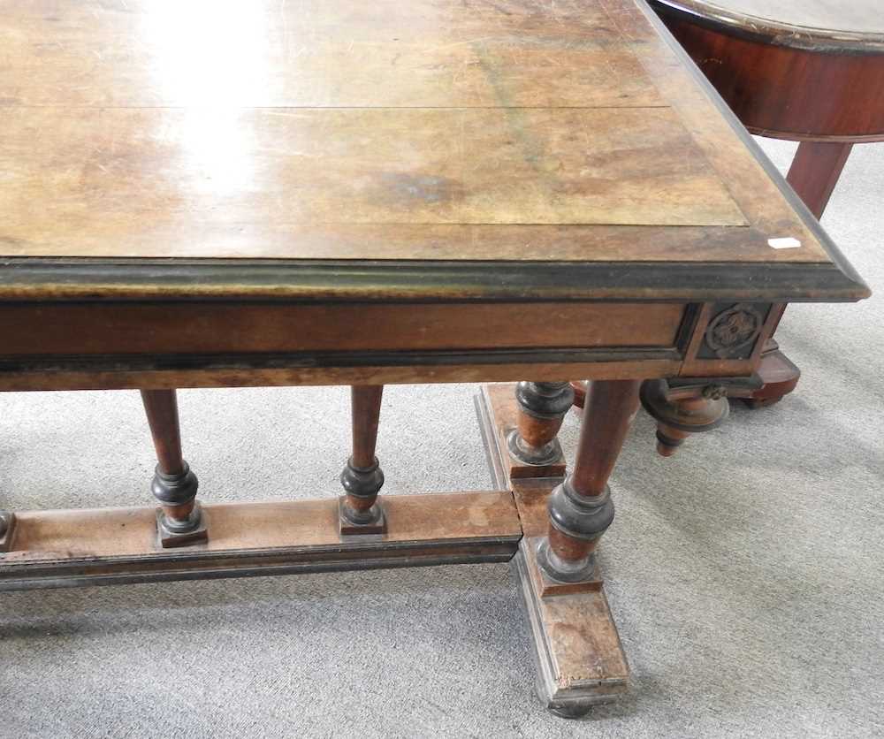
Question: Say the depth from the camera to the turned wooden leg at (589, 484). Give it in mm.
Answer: about 2002 mm

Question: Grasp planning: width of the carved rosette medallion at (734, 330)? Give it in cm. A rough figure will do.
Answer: about 8 cm

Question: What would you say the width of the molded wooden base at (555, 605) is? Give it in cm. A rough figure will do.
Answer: about 12 cm

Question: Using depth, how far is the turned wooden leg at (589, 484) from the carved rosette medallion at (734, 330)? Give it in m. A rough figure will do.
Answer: about 0.44 m

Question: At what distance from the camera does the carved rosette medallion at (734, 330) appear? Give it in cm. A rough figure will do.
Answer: about 165 cm

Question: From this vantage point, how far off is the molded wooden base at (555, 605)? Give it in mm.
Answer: about 2187 mm

